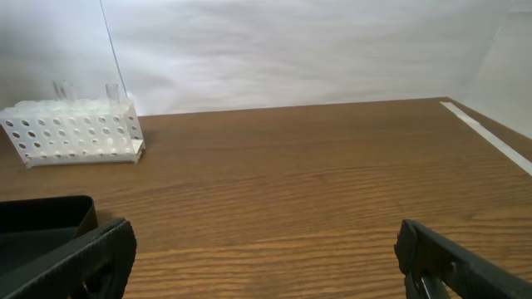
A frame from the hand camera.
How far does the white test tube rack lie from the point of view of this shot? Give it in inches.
16.4
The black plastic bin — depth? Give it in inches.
12.8
